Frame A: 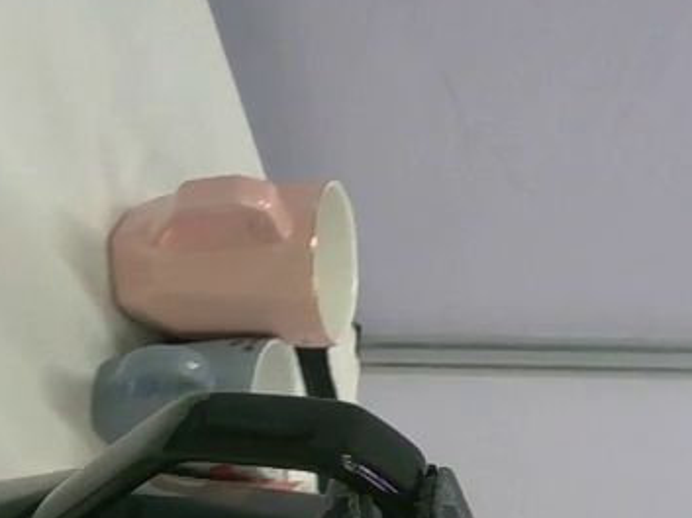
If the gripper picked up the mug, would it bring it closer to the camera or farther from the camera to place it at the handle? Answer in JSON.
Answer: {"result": "closer"}
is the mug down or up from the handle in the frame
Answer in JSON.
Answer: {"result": "up"}
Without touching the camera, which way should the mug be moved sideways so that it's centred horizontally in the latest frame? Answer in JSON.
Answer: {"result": "right"}
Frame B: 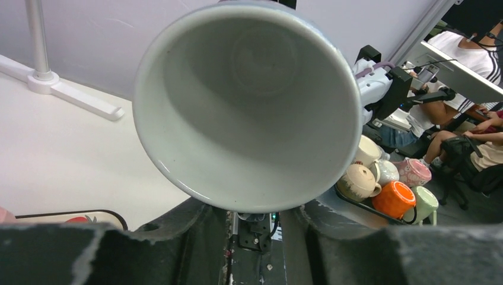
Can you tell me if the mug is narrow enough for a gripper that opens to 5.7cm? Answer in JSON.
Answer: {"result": false}
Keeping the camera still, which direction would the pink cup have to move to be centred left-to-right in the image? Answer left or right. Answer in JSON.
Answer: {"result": "left"}
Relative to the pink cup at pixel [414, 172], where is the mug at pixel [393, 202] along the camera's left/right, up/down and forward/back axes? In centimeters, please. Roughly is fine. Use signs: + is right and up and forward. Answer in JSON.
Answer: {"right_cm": -10, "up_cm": -8, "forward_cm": -6}
